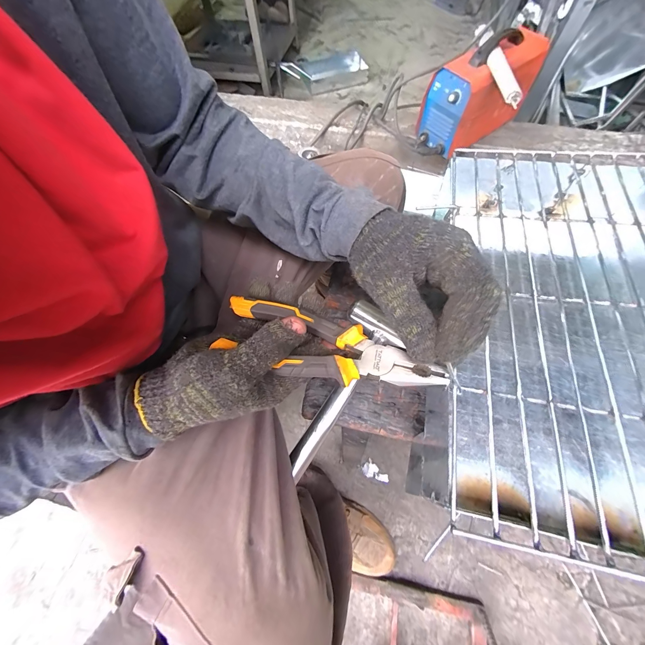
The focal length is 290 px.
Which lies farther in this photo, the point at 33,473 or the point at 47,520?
the point at 47,520

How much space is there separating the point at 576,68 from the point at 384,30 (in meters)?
1.34

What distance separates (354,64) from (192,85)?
2.19m

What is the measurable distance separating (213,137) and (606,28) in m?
1.94

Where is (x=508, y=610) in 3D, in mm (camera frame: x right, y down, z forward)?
(361, 558, 558)

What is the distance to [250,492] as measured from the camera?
256 mm

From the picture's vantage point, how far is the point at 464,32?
76.02 inches

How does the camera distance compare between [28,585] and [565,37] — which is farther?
[565,37]

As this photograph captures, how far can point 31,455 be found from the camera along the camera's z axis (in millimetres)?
227

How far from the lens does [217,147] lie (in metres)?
0.28

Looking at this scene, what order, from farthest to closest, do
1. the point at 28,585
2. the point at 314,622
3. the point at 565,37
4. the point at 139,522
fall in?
the point at 565,37 > the point at 28,585 > the point at 139,522 > the point at 314,622

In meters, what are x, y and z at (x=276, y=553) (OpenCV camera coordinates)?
(-0.036, 0.183, 0.228)

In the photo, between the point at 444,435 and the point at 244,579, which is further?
the point at 444,435

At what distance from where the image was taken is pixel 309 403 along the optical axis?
1.185ft

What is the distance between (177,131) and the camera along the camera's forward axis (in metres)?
0.26

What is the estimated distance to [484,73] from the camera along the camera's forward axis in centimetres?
76.1

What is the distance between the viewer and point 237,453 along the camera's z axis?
0.916 feet

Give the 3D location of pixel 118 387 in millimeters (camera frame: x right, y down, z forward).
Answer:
(-169, 54, 239)

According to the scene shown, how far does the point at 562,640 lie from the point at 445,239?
2.674 ft

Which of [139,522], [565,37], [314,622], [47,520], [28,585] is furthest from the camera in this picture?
[565,37]

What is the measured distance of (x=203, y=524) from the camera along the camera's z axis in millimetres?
240

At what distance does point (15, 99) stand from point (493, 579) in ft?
2.96

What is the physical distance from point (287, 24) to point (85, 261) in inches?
98.23
